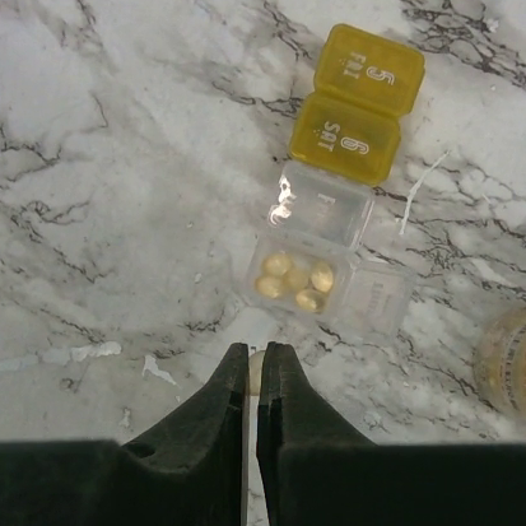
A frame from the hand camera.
Operator: Measure the width of the yellow box seen at x=364, y=69 from the image. Measure in centimetres. A rough figure will do. Tell me briefly.
Robot: 3cm wide.
Operator: How long do you think the yellow box seen at x=364, y=69 is, in centimetres? A rough figure will do. Tell me briefly.
Robot: around 4cm
Operator: The yellow box seen at x=364, y=69 is how far from the camera, in centimetres? A rough figure will do. Tell me briefly.
Robot: Around 20cm.
Operator: From the camera, how far is the yellow pill seen at x=277, y=264, in centimetres? A rough figure will do. Answer in a sentence.
Robot: It's roughly 21cm from the lens.
